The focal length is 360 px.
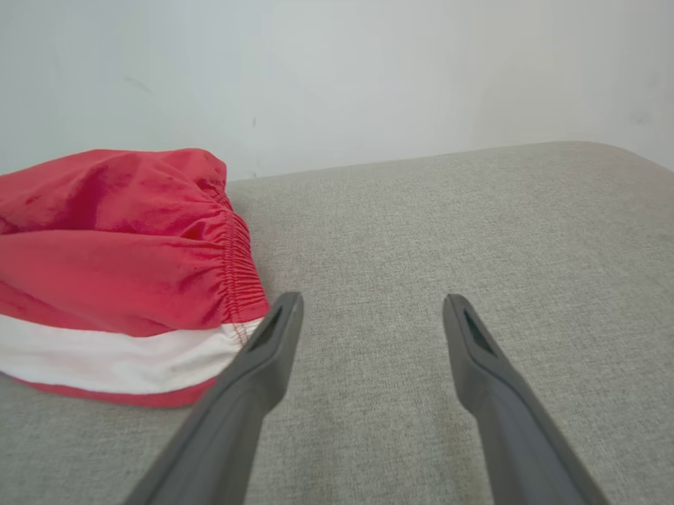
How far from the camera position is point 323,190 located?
0.343 meters

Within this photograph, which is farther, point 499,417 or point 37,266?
point 37,266

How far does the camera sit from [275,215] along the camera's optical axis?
1.003 feet

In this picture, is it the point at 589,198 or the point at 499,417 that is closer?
the point at 499,417

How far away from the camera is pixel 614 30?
575 mm

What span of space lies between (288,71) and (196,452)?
63.4 centimetres

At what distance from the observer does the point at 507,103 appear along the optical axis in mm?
635

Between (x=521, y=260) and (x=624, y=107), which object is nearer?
(x=521, y=260)

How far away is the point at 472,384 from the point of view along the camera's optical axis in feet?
0.263

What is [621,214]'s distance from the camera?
25.7 cm

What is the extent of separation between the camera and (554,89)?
623 millimetres

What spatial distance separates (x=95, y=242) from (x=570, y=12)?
73.5cm

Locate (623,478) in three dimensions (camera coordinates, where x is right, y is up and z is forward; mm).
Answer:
(101, -80, 108)

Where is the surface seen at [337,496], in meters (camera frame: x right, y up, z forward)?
(0.000, -0.089, 0.125)

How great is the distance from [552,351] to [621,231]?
0.143 metres

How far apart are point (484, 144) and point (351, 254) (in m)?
0.547

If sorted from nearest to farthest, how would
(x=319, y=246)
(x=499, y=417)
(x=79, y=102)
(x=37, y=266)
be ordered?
1. (x=499, y=417)
2. (x=37, y=266)
3. (x=319, y=246)
4. (x=79, y=102)

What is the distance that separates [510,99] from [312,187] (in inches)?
18.95

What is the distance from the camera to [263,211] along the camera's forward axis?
31.5cm

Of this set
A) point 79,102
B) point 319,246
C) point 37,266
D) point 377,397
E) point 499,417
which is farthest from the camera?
point 79,102

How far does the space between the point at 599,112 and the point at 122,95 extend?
0.838 meters

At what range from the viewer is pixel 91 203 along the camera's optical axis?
22.0 cm

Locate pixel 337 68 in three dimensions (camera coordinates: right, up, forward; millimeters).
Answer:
(1, 296, 604)
